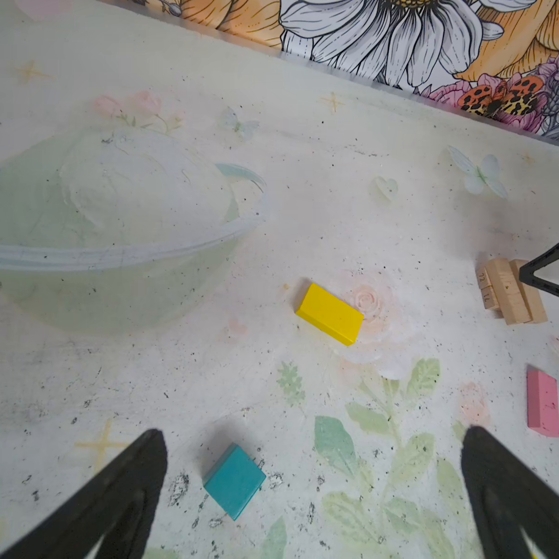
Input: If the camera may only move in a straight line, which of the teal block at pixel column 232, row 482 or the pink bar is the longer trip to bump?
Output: the pink bar
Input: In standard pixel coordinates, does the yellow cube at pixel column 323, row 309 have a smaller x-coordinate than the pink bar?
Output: yes
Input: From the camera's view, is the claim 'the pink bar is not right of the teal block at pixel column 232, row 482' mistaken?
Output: yes
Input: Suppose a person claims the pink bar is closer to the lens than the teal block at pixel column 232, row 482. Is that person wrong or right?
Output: wrong
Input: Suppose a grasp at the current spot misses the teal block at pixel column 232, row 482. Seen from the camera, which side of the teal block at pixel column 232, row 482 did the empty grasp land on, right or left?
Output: right
